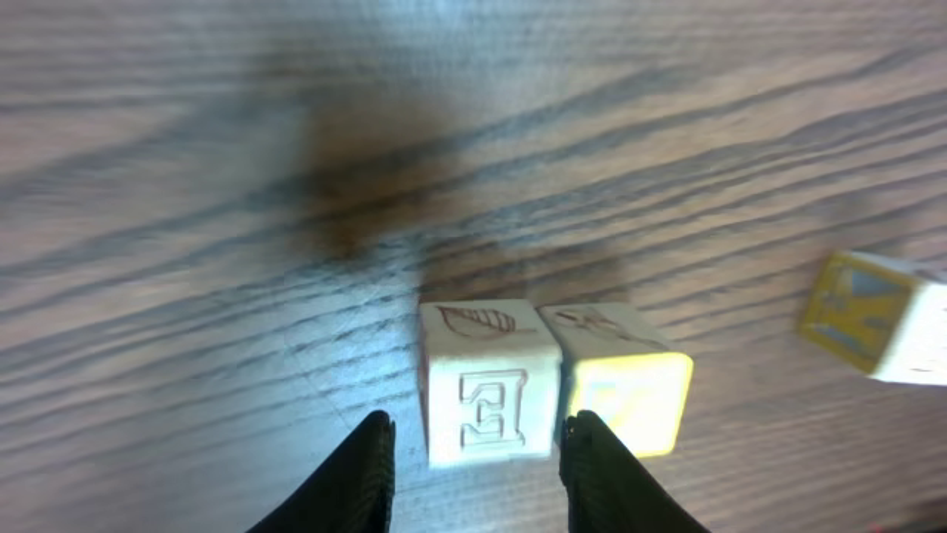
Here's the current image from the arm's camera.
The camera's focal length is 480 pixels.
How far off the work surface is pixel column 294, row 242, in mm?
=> ~0 mm.
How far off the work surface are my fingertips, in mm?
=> ~43 mm.
